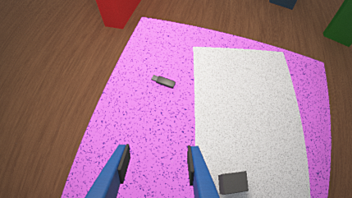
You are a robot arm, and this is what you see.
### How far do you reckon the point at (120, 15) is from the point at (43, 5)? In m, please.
I'd say 1.050 m.

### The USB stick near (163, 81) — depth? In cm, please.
39.7 cm or so.

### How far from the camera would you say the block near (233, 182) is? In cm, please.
Roughly 28.8 cm from the viewpoint.

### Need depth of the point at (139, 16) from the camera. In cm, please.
It's 139.6 cm away.

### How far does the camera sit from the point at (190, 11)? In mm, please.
About 1421 mm from the camera.

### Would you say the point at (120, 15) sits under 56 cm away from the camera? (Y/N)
N.

